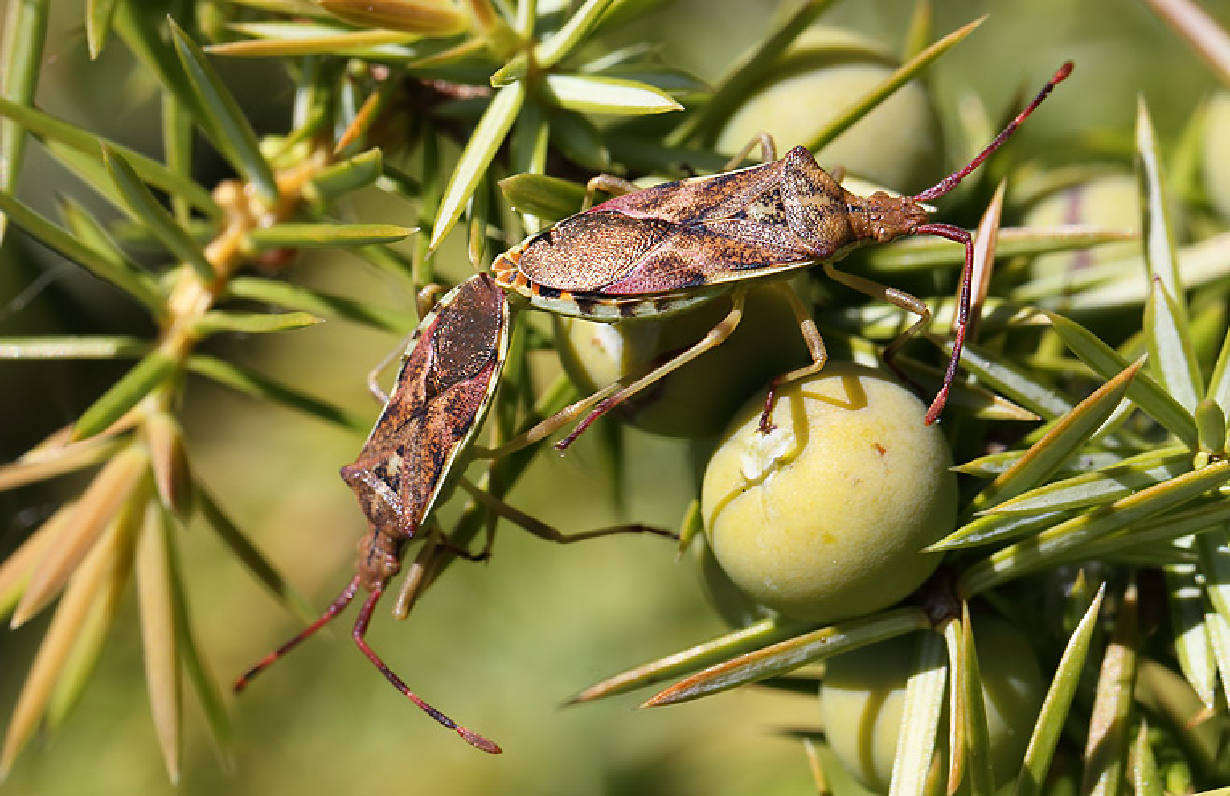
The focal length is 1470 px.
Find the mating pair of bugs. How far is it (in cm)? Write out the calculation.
Pixel: (615, 288)
Edges: (235, 687), (1065, 69)
Apparent size = √((1065 - 235)² + (687 - 69)²) = 1035 px
Actual size ≈ 2.9 cm
Depth = focal length · actual size / apparent size = 1470 · 2.9 / 1035 = 4.1 cm
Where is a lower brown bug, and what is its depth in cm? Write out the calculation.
Pixel: (428, 460)
Edges: (370, 660), (483, 274)
Apparent size = √((483 - 370)² + (660 - 274)²) = 402 px
Actual size ≈ 1.2 cm
Depth = focal length · actual size / apparent size = 1470 · 1.2 / 402 = 4.4 cm
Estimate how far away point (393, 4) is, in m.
0.038
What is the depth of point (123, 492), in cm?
4.2
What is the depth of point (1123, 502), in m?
0.034
